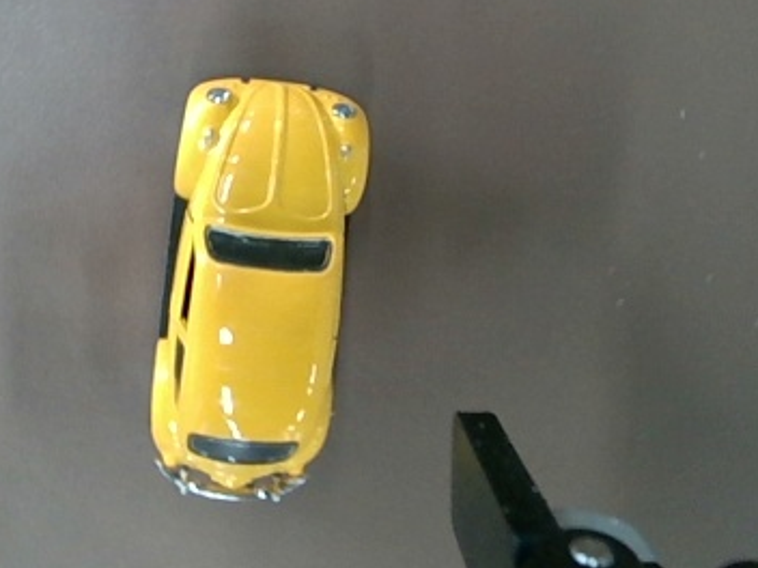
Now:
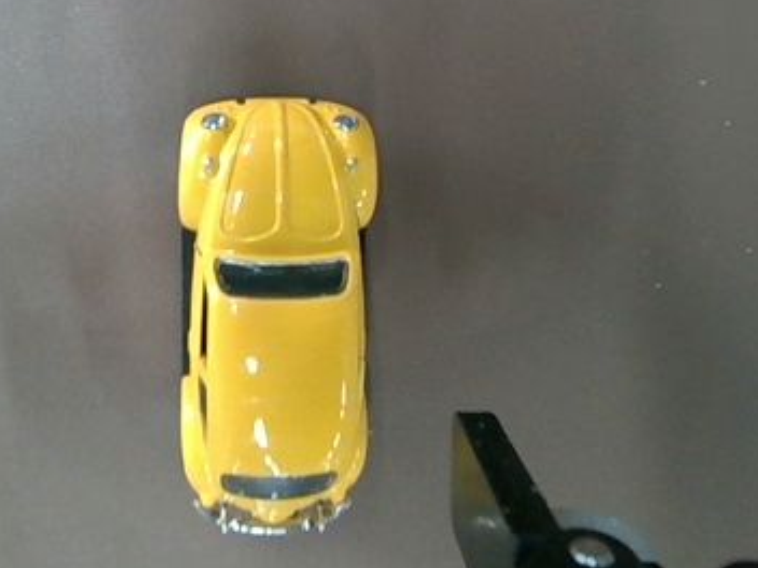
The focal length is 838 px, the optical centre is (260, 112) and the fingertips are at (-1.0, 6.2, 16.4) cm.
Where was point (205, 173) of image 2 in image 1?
[205, 144]
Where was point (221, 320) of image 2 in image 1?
[205, 286]
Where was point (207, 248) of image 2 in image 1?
[199, 215]
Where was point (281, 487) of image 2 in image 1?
[241, 450]
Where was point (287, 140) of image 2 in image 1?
[286, 121]
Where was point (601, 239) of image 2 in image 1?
[572, 252]
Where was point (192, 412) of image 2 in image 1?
[166, 373]
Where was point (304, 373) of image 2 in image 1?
[278, 345]
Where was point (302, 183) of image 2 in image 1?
[296, 163]
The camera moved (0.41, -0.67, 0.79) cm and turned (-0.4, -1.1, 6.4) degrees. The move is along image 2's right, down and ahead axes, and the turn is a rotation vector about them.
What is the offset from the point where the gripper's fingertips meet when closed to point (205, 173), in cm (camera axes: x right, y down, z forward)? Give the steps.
Match in image 1: (205, 144)
Lens distortion: small
Corrected for the turn = (205, 144) rotated by (0.4, 1.1, -6.4) degrees = (225, 143)
Shift in y = 143 - 173 = -30 px
Pixels from centre = 143 - 112 = 31 px
Depth = (focal length × move down - pixels from centre × move ahead) / shift = (838 × (-0.67) - 31 × 0.79) / (-30) = (-561.46 - 24.49) / (-30) = -585.95 / (-30) = 19.5 cm
Right of the camera = (x - centre x) × depth / focal length = (205 - 260) × 19.5 / 838 = -1.3 cm
Down from the camera = (y - centre y) × depth / focal length = (173 - 112) × 19.5 / 838 = 1.4 cm
From the fingertips = (right, down, depth) - fingertips = (-1.3, 1.4, 19.5) - (-1.0, 6.2, 16.4) = (-0.3, -4.8, 3.1) cm
Between the fingers? no
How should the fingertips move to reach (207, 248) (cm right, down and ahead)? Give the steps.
Match in image 1: (199, 215)
Lens distortion: small
Corrected for the turn = (199, 215) rotated by (0.4, 1.1, -6.4) degrees = (227, 214)
Shift in y = 214 - 248 = -34 px
Pixels from centre = 214 - 112 = 102 px
Depth = (focal length × move down - pixels from centre × move ahead) / shift = (838 × (-0.67) - 102 × 0.79) / (-34) = (-561.46 - 80.58) / (-34) = -642.04 / (-34) = 18.9 cm
Right of the camera = (x - centre x) × depth / focal length = (207 - 260) × 18.9 / 838 = -1.2 cm
Down from the camera = (y - centre y) × depth / focal length = (248 - 112) × 18.9 / 838 = 3.1 cm
From the fingertips = (right, down, depth) - fingertips = (-1.2, 3.1, 18.9) - (-1.0, 6.2, 16.4) = (-0.2, -3.1, 2.5) cm
Between the fingers? no
